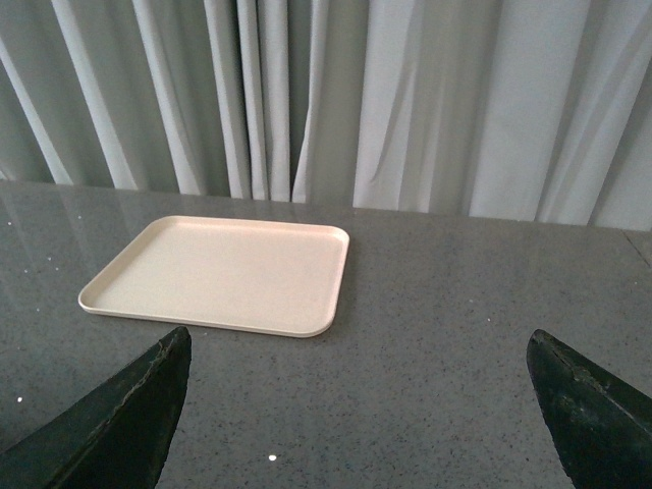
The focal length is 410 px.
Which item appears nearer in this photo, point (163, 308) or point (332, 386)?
point (332, 386)

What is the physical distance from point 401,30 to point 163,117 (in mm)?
403

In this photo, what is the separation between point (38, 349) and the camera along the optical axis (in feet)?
1.36

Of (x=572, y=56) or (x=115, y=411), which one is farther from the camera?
(x=572, y=56)

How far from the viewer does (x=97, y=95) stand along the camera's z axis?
653 mm

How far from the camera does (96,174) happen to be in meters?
0.80

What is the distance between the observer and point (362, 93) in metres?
0.59

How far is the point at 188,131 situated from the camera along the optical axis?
0.68 m

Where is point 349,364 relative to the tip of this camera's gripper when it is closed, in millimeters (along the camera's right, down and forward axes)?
(15, 90, 298)

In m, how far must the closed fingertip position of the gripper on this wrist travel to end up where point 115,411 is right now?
0.05

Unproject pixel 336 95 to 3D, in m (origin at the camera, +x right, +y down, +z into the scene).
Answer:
(0.015, -0.226, 0.592)

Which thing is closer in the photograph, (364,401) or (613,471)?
(613,471)

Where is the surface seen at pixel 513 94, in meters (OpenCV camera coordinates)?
(0.246, -0.203, 0.527)

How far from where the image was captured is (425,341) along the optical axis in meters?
0.42

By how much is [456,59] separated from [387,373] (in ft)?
1.35

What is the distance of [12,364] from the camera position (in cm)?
40.1

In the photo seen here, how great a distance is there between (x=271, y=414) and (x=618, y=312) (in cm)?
40.4

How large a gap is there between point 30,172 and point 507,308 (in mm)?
903

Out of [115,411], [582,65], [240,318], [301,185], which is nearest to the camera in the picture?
[115,411]

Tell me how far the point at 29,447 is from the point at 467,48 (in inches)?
23.47

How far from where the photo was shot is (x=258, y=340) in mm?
426

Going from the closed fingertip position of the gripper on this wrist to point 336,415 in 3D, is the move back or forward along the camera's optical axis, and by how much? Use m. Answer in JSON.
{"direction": "forward", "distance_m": 0.250}

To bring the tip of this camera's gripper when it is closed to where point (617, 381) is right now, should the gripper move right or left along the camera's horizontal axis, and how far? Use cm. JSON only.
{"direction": "right", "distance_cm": 4.9}

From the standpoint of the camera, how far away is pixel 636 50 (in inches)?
18.22

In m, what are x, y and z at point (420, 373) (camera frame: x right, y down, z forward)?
(0.090, 0.119, 0.388)

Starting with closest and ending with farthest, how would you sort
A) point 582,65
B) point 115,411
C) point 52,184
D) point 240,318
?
point 115,411, point 240,318, point 582,65, point 52,184

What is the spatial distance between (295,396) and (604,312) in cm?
36.4
